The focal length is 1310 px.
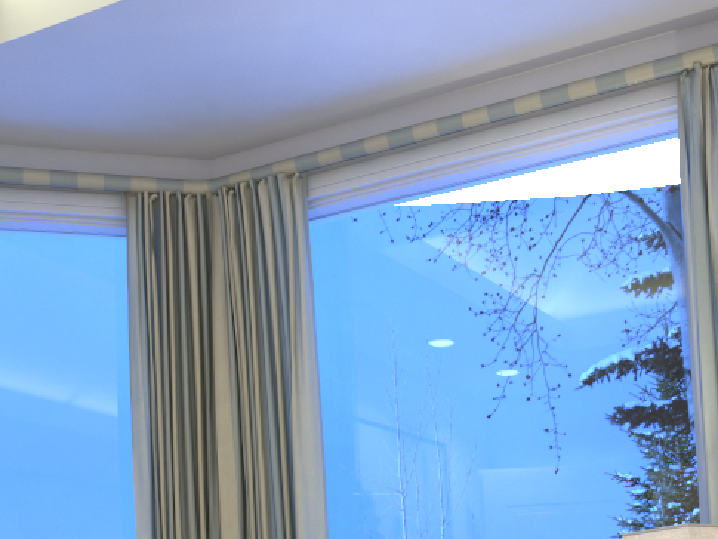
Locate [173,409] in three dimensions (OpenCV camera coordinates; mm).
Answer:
(-531, 401, 3760)

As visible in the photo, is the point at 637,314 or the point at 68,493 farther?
the point at 68,493

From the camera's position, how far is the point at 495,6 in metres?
3.27

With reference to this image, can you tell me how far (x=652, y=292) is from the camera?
3.36 meters

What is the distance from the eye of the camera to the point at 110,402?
384 centimetres

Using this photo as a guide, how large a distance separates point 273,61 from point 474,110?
54 centimetres

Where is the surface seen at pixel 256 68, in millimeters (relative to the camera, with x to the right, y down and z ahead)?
(-264, -514, 3527)

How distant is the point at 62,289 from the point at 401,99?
44.6 inches

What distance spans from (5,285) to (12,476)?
56cm

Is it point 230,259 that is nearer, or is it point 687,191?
point 687,191

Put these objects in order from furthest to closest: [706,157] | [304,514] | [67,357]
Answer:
[67,357]
[304,514]
[706,157]

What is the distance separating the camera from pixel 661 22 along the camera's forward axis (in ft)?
11.1

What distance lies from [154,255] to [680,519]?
169cm

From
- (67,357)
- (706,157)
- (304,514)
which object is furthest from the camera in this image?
(67,357)

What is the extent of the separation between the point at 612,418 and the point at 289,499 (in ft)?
3.05

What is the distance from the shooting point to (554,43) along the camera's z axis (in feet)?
11.4

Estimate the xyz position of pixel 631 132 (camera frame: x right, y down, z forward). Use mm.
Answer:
(705, -350, 3459)

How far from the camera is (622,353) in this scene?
3362mm

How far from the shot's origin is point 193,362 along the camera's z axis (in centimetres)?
385

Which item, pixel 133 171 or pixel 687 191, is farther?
pixel 133 171

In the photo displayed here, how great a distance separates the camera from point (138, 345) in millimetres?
3806

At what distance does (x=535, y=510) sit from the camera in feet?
11.1

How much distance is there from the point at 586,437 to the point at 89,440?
4.73 ft
